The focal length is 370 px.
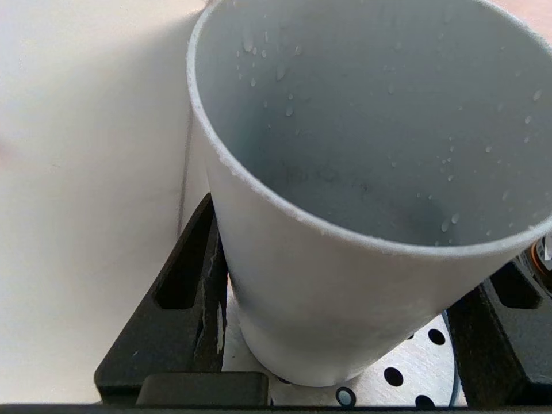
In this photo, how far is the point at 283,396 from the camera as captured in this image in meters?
0.137

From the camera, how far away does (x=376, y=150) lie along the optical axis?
0.123 metres

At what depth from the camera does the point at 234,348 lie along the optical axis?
14.7 cm

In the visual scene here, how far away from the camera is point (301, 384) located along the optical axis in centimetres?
13.6

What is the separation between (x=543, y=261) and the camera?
0.331m

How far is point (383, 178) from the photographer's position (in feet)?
0.416

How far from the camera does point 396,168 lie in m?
0.120

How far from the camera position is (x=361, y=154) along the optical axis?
127mm

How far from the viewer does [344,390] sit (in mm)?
143
